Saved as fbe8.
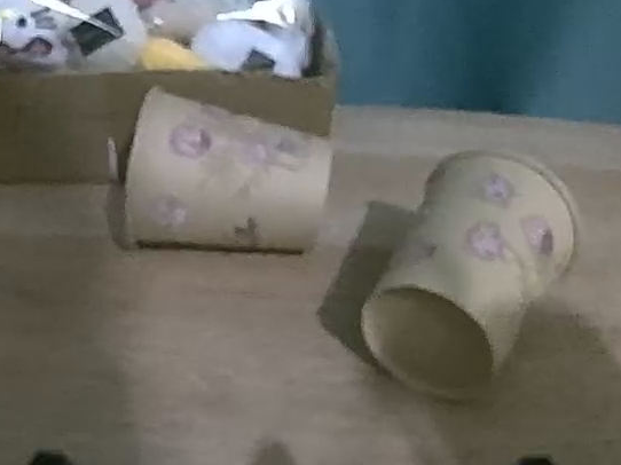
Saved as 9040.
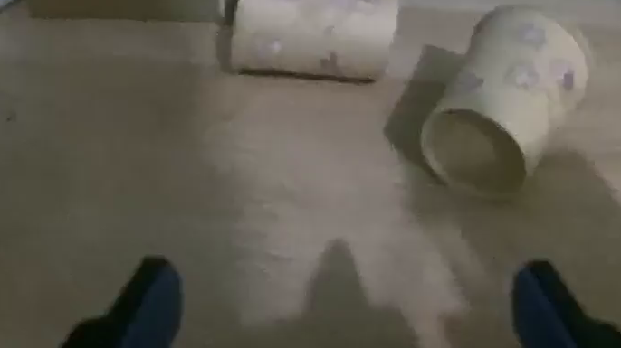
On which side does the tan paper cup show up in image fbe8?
left
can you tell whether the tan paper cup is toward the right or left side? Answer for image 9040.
right
